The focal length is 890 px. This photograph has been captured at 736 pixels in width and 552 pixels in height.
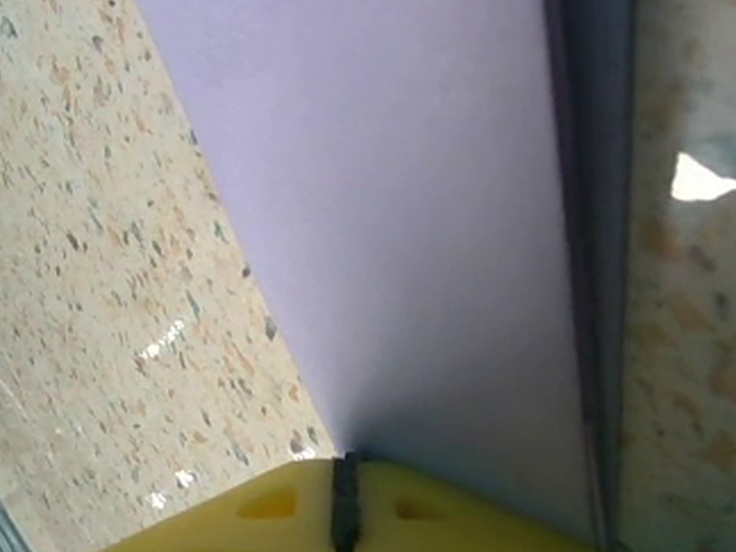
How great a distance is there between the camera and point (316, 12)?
6.9cm

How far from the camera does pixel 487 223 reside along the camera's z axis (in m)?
0.065

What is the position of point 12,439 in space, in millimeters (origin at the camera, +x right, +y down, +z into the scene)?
(-106, 49, 268)

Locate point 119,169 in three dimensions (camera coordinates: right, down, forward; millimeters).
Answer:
(-35, -15, 122)

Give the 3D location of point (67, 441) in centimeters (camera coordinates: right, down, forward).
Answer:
(-7.0, 3.8, 21.0)

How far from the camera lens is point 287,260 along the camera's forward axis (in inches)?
3.55

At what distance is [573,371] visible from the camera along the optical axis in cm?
6.6

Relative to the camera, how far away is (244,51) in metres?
0.080

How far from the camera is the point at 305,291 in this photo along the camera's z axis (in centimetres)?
9.0

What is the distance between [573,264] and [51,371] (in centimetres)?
16.1

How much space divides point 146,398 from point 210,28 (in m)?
0.084

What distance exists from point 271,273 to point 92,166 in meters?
0.049

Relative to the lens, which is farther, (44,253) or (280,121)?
(44,253)

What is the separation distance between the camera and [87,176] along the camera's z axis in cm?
13.2

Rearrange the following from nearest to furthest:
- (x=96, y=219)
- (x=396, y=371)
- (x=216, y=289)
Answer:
1. (x=396, y=371)
2. (x=216, y=289)
3. (x=96, y=219)

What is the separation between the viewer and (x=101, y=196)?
13.1 centimetres

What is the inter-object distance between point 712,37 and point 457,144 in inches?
0.80

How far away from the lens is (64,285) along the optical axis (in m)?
0.164

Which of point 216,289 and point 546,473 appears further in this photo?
point 216,289

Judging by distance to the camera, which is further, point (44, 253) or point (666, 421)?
point (44, 253)

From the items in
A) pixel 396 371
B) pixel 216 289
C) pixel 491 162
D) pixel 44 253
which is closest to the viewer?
pixel 491 162

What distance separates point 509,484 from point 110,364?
10.1cm
